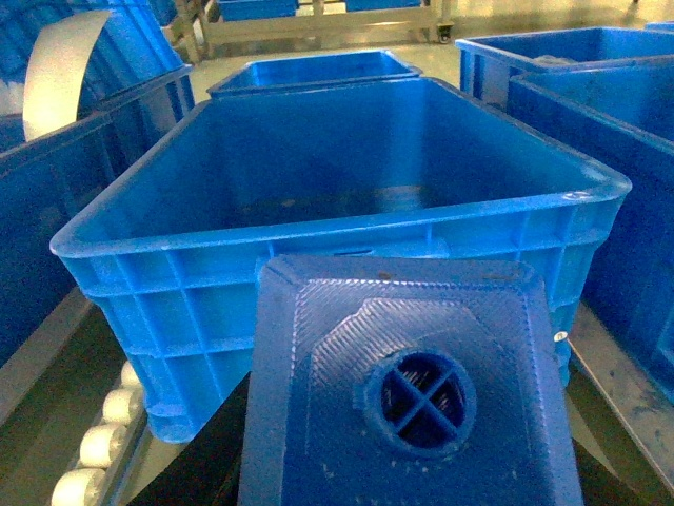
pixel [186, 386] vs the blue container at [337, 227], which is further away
pixel [186, 386]
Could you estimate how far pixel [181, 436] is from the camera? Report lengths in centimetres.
roughly 29.5 centimetres
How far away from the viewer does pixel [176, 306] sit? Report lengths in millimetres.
roughly 236 millimetres
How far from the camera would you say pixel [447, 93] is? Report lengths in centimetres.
roughly 49.8 centimetres
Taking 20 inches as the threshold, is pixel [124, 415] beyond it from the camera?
no
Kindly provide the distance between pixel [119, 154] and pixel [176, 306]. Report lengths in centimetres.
roughly 48.4 centimetres
